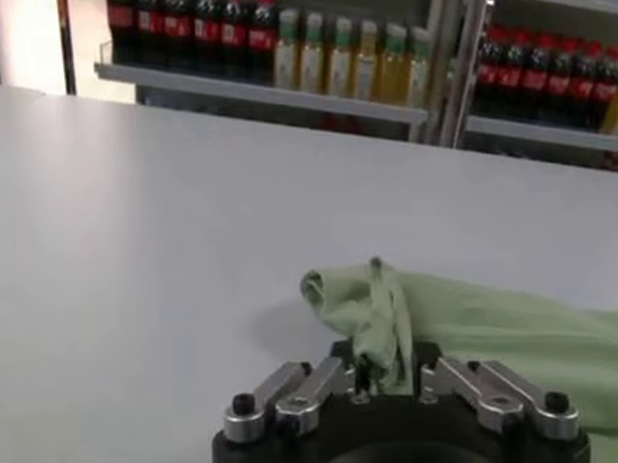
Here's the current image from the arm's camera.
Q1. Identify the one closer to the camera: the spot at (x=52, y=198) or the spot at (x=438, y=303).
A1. the spot at (x=438, y=303)

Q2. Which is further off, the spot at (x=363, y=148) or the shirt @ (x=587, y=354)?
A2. the spot at (x=363, y=148)

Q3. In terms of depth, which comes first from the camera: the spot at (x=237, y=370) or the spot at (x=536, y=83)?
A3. the spot at (x=237, y=370)

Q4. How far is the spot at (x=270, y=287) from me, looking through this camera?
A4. ~28.8 cm

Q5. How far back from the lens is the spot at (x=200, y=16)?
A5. ~123.6 cm

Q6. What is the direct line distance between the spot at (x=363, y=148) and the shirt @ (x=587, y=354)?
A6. ~39.3 cm

